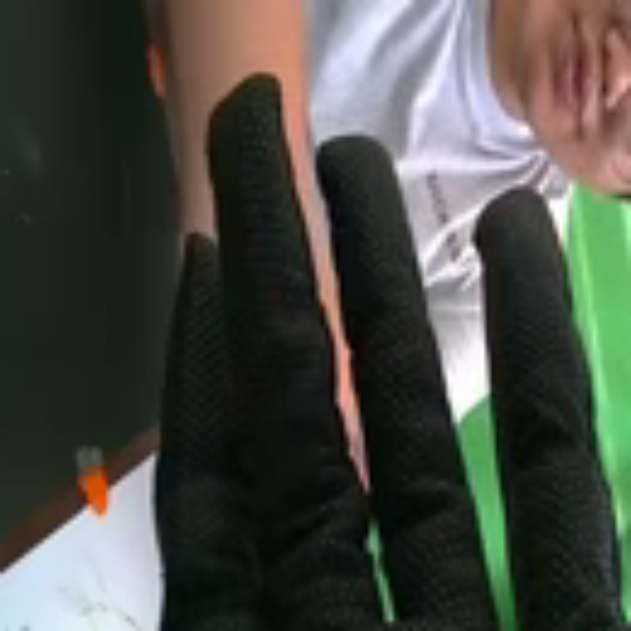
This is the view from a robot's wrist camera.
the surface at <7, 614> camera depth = 0.210 metres
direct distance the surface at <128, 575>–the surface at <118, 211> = 0.110 metres
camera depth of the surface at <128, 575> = 0.268 metres
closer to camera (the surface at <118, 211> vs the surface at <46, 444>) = the surface at <46, 444>
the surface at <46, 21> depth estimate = 0.289 metres
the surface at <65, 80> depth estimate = 0.293 metres
